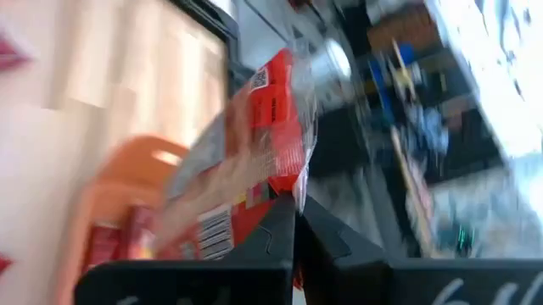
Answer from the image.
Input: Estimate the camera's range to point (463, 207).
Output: Approximately 270.8 centimetres.
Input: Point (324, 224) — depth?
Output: Approximately 7.6 centimetres.
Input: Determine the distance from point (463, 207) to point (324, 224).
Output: Approximately 328.9 centimetres.
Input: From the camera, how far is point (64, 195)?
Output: Approximately 31.9 centimetres.
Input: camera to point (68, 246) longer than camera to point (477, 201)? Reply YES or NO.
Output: NO.
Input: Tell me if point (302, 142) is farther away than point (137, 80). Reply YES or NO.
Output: NO.
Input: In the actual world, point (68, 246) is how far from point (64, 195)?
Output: Approximately 5.9 centimetres.
